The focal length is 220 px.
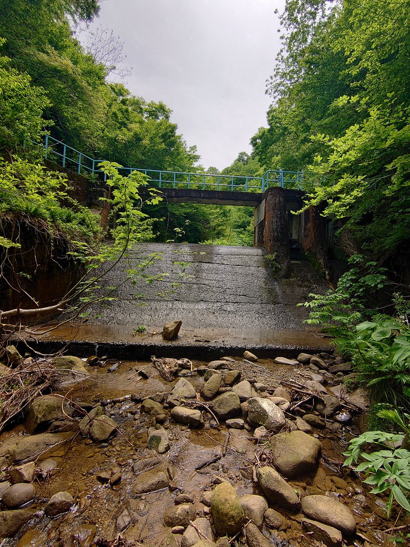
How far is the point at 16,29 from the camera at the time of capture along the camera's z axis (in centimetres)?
770

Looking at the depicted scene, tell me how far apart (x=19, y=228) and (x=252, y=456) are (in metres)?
5.10

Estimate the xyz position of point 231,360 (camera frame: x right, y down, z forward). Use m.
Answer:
(0.42, 1.40, 3.64)

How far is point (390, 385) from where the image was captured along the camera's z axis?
2.01 meters

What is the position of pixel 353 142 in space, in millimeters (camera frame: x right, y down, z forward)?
(1952, -1722, 2949)

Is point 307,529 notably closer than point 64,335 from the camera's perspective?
Yes

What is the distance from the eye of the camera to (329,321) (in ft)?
18.0

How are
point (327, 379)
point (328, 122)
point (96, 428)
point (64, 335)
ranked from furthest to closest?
point (328, 122) → point (64, 335) → point (327, 379) → point (96, 428)

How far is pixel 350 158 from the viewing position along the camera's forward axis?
3.15 m

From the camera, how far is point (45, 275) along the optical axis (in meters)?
4.86

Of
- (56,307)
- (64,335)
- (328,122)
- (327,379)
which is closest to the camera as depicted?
(56,307)

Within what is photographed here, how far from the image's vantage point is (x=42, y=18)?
26.6 ft

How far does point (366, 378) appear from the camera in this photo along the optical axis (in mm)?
2354

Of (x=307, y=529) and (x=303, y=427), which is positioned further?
(x=303, y=427)

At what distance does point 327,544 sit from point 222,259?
7666 millimetres

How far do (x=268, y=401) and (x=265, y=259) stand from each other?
22.3ft

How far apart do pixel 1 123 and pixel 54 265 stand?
2904 mm

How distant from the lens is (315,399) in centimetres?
254

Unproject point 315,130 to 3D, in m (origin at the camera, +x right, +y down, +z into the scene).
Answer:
(3.84, -4.96, 7.82)

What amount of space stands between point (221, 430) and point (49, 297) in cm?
470

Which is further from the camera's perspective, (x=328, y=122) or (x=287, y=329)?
(x=328, y=122)

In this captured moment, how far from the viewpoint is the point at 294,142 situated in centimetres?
1101

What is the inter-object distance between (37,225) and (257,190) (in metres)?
18.7
